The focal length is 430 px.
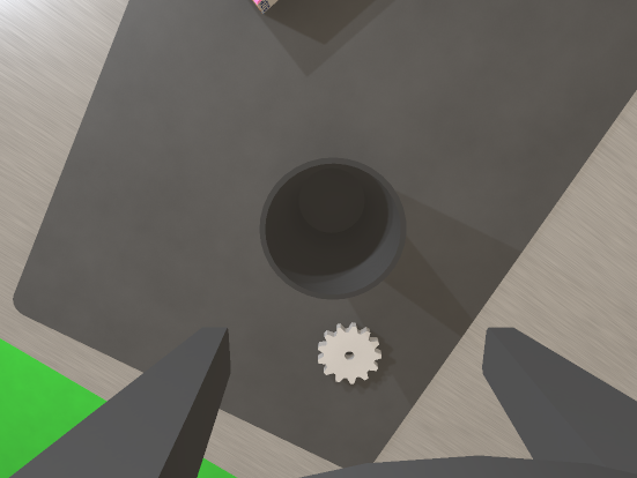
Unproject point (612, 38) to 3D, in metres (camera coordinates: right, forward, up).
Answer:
(0.194, 0.279, 0.132)

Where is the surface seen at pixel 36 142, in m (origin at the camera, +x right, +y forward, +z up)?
(-0.205, 0.309, 0.070)

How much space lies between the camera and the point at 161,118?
299mm

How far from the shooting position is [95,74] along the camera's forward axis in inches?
11.62

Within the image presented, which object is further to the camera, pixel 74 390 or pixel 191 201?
pixel 74 390

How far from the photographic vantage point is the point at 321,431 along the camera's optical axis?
365 mm

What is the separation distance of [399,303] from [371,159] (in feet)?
0.371

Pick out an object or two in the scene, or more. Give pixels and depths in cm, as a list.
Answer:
- cup (333,229): 31.4 cm
- gear (346,344): 33.5 cm

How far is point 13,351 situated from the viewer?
1.212m

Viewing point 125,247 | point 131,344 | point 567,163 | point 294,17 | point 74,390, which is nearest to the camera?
point 294,17

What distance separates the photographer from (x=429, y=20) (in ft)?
0.913

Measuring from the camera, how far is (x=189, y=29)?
0.283m

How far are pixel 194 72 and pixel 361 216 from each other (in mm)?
153

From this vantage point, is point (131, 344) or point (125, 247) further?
point (131, 344)

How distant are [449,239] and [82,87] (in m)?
0.285

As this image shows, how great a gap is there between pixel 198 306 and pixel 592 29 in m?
0.340

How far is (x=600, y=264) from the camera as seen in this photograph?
12.72 inches

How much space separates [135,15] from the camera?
0.925 feet
